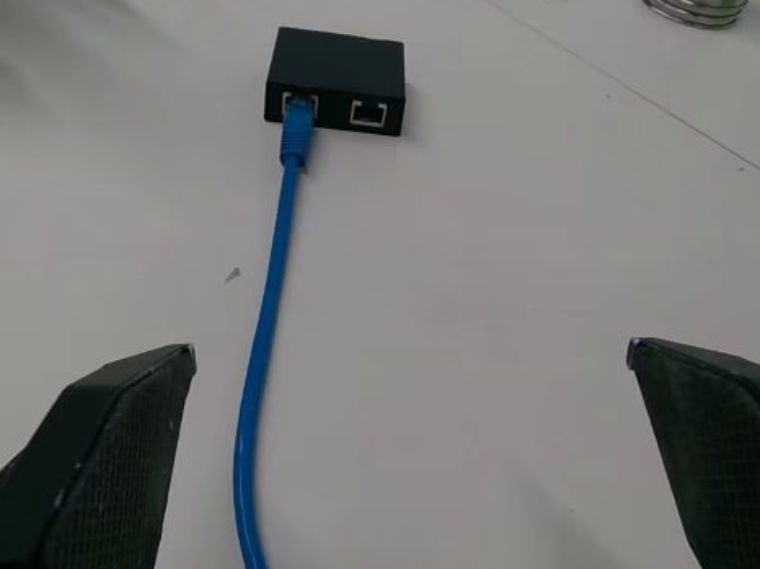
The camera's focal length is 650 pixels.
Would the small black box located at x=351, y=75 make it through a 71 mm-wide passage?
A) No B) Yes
B
